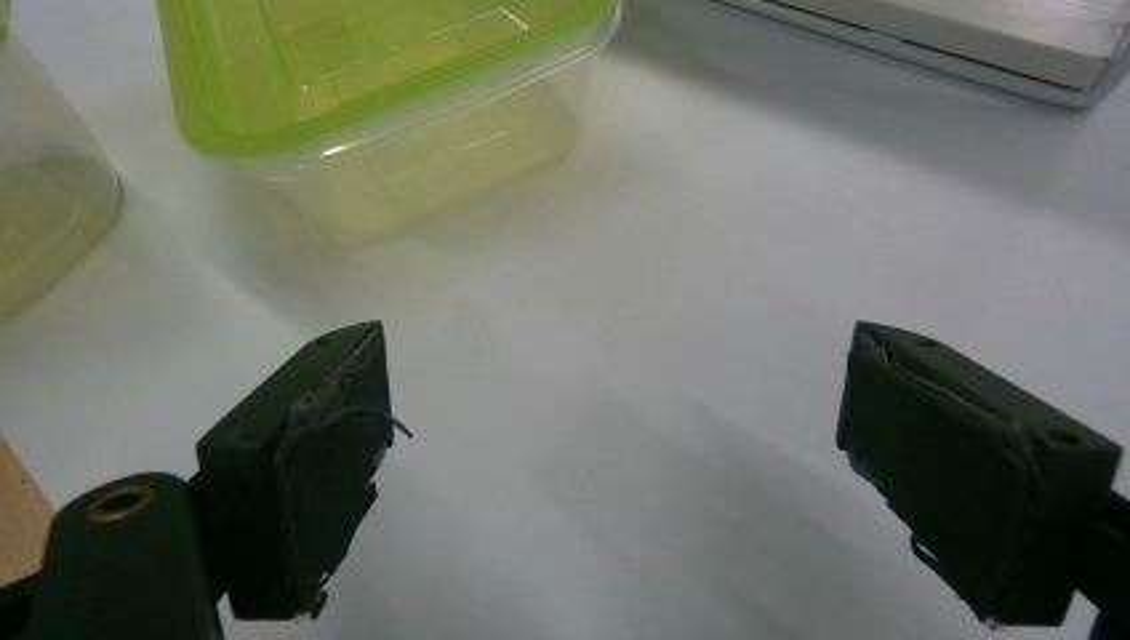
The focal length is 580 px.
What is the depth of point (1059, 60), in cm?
15.7
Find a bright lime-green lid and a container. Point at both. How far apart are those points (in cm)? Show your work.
Bright lime-green lid: pixel (350, 68), depth ≈ 21.2 cm
Container: pixel (387, 105), depth ≈ 12.5 cm
Offset in the image plane ≈ 6.1 cm
Depth offset = 21.2 - 12.5 = 8.7 cm
Distance = sqrt(offset in the image plane^2 + depth offset^2) = sqrt(6.1^2 + 8.7^2) = 10.6 cm
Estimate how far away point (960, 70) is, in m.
0.173
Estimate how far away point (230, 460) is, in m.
0.062
